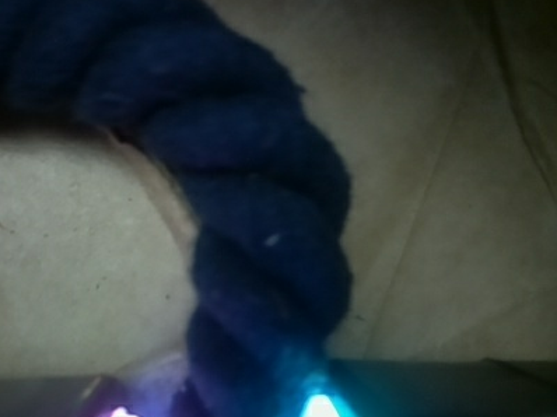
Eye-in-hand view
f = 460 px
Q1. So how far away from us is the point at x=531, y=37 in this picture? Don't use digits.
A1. Sixty-nine millimetres.

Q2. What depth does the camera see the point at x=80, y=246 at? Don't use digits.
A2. Fifty-nine millimetres.

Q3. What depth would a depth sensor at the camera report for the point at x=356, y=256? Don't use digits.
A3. Sixty-five millimetres.

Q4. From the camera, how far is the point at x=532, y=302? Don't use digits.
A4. Sixty-nine millimetres.

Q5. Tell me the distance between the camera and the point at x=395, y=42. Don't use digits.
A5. Sixty-nine millimetres.

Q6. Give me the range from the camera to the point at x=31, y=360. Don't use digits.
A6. Fifty-six millimetres.

